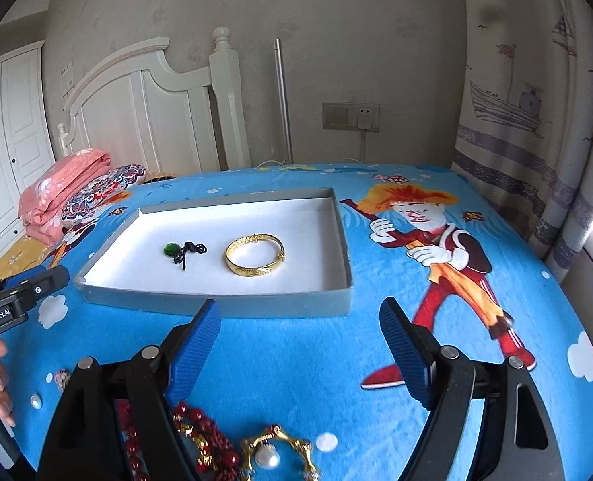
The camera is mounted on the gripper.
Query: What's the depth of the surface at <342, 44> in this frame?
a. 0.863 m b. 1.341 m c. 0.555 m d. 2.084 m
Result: c.
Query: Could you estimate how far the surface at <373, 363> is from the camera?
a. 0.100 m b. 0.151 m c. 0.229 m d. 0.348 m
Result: b.
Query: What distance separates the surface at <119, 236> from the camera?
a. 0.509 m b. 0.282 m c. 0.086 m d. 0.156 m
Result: b.
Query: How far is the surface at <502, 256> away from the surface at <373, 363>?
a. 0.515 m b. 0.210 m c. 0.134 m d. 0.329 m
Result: b.
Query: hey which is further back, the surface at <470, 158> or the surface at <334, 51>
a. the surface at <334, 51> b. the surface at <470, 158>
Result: a.
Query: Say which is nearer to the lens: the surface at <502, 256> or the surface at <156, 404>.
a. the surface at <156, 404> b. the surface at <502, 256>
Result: a.
